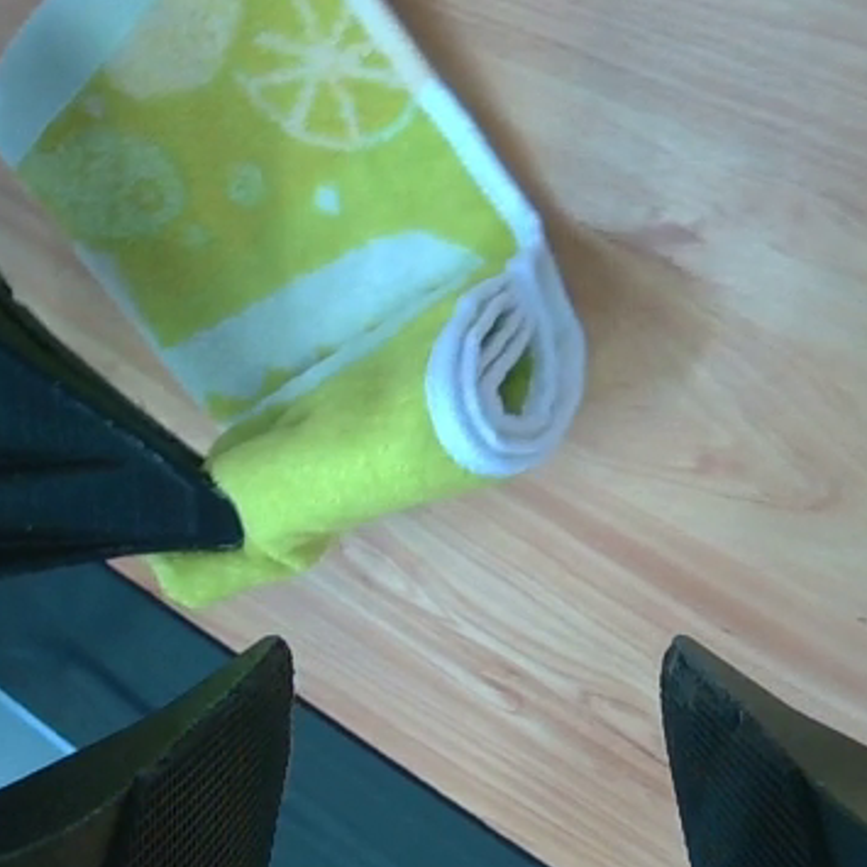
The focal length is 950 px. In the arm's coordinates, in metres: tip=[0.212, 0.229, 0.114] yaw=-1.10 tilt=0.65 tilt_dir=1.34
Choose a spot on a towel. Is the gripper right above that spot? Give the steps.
Towel: pixel (228, 118)
Spot straight below the gripper: (691, 451)
Gap right in the picture ≈ -0.122 m
Gap up in the picture ≈ 0.072 m
Picture right, in the arm's axes = (cos(yaw), sin(yaw)) = (cos(-1.10), sin(-1.10)) = (0.454, -0.891)
Picture up, in the arm's axes = (-sin(yaw), cos(yaw)) = (0.891, 0.454)
Move = gap right × picture right + gap up × picture up = -0.122 × (0.454, -0.891) + 0.072 × (0.891, 0.454) = (0.009, 0.141) m
Goal = tip + move = (0.212, 0.229) + (0.009, 0.141) = (0.221, 0.370) m
Length of the move = √(0.009² + 0.141²) = 0.141 m
Lined up (within 0.02 m)? 0.141 ≥ 0.02, so no
